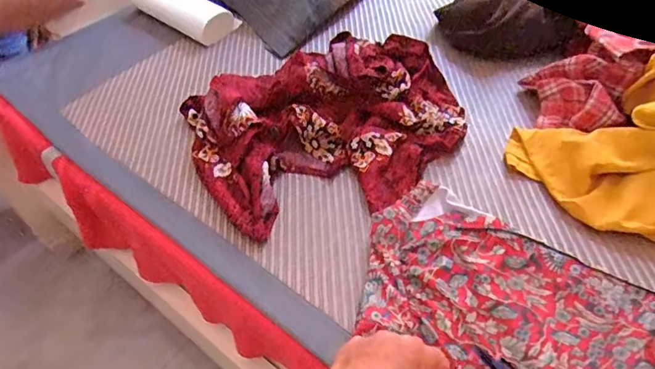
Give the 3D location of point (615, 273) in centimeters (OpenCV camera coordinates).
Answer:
(29.5, 9.1, 49.8)

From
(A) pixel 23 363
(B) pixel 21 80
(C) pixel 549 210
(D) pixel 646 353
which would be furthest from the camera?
(A) pixel 23 363

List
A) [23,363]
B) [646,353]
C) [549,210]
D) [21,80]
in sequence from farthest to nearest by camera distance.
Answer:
[23,363] > [21,80] > [549,210] > [646,353]

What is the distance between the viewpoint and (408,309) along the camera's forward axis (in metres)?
0.478

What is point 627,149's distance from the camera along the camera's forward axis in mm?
554

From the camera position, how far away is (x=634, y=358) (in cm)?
43.8

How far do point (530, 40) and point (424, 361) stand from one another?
0.536 metres

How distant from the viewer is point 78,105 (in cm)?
70.4

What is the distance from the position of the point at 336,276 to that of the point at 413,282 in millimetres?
83

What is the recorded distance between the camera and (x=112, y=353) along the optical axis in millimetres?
909

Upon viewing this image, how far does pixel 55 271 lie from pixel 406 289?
0.830 m

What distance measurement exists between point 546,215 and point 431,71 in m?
0.269

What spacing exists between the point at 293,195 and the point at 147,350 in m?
0.514

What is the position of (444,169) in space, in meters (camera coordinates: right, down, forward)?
(0.146, -0.019, 0.604)

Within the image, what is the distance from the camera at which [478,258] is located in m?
0.508

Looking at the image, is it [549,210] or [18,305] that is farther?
[18,305]

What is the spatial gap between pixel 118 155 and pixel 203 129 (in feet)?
0.676

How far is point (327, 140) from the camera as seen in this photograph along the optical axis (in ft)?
2.129

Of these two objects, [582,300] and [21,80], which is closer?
[582,300]

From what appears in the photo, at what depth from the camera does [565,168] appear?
1.860ft

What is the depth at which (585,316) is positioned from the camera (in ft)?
1.535

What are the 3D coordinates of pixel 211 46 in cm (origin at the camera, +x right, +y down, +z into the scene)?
(-18.8, -22.5, 79.2)
